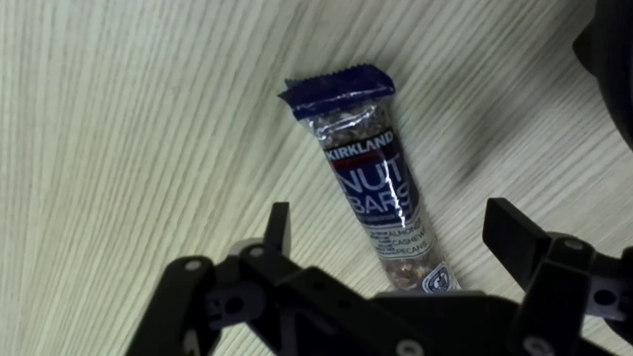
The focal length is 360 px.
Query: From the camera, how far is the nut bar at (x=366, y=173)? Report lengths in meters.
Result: about 0.155 meters
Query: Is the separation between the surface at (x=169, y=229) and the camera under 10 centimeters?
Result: no
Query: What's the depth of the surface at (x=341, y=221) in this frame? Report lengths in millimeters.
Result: about 198 millimeters
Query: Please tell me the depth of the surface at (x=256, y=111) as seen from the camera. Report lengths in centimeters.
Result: about 16.8 centimeters
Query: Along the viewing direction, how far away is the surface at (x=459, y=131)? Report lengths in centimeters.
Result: about 16.6 centimeters
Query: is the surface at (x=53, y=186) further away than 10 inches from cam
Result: no
